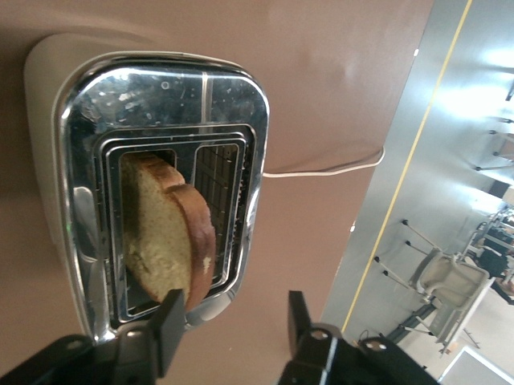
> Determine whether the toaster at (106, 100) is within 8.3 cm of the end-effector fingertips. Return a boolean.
False
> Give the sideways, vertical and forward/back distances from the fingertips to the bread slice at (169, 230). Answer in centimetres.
Left by 4.7 cm, up by 3.2 cm, forward by 4.1 cm
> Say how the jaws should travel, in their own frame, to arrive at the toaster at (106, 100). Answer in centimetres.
Left by 7.5 cm, up by 11.0 cm, forward by 2.3 cm
